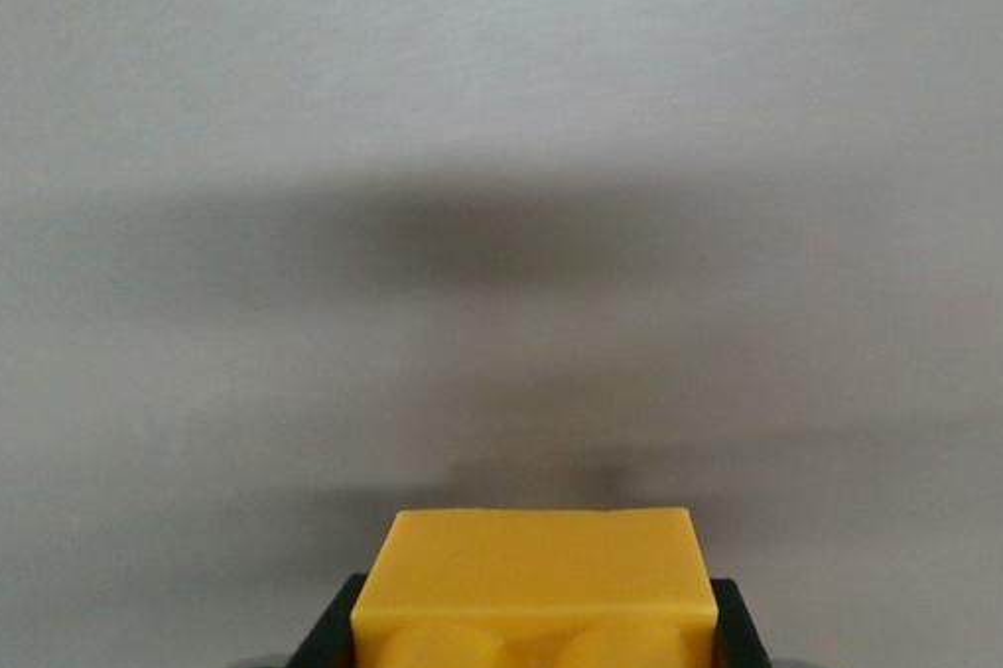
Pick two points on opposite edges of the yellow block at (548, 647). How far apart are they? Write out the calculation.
Actual size ≈ 6.0 cm
Endpoints: (357, 647), (710, 647)
Apparent size = 710 − 357 = 353 px
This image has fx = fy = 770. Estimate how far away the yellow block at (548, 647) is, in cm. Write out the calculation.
Distance from the camera = focal length × actual size / apparent size = 770 × 6.0 / 353 = 13.1 cm
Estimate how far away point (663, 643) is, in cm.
12.6
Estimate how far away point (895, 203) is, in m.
0.19
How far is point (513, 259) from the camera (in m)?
0.18
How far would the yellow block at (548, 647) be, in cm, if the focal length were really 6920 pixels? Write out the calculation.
Distance from the camera = focal length × actual size / apparent size = 6920 × 6.0 / 353 = 117.6 cm
